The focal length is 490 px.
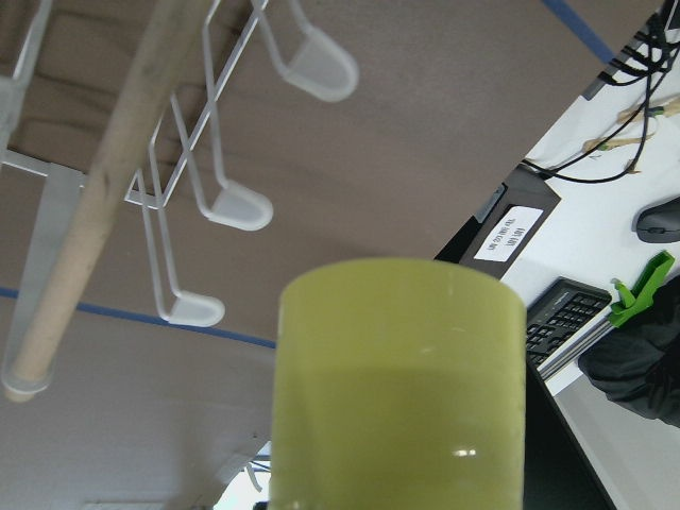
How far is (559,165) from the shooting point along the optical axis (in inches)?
21.45

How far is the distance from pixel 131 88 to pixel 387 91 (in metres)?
0.217

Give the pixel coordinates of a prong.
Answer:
[236, 205]

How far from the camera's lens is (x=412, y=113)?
355 mm

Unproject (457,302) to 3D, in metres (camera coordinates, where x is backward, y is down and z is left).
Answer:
(-0.111, 0.011, -0.026)

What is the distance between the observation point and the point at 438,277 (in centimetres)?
11.2

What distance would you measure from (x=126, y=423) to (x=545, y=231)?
0.541 metres

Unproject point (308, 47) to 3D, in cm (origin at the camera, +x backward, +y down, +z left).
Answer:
(-30.2, -12.7, 2.0)

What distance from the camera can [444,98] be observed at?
35.2 centimetres

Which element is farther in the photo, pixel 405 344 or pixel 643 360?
pixel 643 360

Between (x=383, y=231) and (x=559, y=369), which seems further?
(x=559, y=369)

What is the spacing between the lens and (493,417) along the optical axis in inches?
4.30

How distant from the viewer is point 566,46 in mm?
347

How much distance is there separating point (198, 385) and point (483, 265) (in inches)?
13.13

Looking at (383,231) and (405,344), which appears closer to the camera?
(405,344)

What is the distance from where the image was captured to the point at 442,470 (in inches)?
3.97

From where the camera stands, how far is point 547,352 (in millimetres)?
836

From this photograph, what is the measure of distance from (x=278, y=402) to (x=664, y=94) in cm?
55.9
